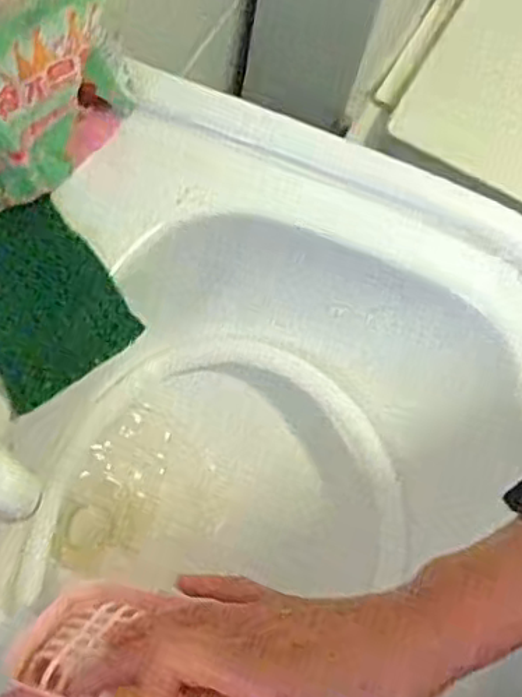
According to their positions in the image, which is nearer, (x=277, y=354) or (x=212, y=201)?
(x=212, y=201)

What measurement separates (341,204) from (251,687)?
291 millimetres

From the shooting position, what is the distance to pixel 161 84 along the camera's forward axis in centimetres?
50.1

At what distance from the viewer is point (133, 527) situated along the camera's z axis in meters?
0.564

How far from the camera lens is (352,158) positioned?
0.510 meters

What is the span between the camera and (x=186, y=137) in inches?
19.54

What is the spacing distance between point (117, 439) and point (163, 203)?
17.8cm

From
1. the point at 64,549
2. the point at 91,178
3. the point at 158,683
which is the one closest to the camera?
the point at 158,683

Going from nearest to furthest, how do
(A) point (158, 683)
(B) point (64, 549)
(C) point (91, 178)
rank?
(A) point (158, 683)
(C) point (91, 178)
(B) point (64, 549)

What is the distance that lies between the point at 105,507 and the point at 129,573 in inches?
1.90

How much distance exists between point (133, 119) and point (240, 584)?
28.1 cm

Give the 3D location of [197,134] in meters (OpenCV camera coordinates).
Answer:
(-0.040, -0.135, 0.499)

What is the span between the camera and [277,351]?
21.83 inches

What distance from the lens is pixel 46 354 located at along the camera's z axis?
0.448 metres

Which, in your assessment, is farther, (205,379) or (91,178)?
(205,379)

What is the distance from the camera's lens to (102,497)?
56.1 centimetres

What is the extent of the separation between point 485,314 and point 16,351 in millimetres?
289

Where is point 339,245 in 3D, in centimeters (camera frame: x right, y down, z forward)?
(5.0, -6.6, 51.0)

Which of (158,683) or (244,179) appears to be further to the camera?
(244,179)

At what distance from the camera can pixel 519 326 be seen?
509 mm

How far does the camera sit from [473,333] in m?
0.520

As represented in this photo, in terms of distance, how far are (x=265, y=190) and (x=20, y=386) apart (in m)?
0.194

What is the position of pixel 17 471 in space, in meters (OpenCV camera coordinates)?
(-0.119, 0.060, 0.382)
